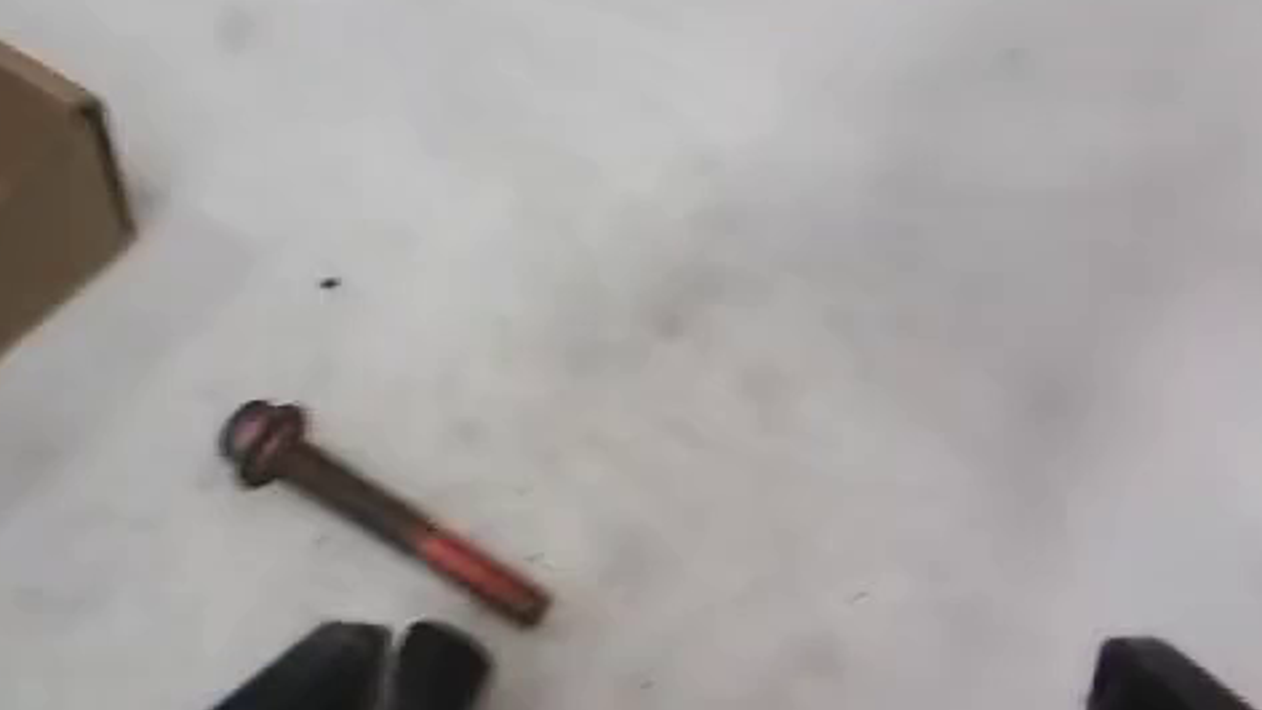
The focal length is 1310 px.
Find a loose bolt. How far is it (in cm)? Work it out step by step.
Pixel: (382, 516)
Opposite edges: (226, 421), (541, 584)
Apparent span = sqrt((541 - 226)^2 + (584 - 421)^2) = 355 px
Real span ≈ 7.3 cm
Depth = focal length * real span / apparent span = 1310 * 7.3 / 355 = 26.9 cm
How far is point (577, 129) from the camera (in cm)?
35.8
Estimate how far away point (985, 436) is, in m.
0.309
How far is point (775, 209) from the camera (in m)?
0.349
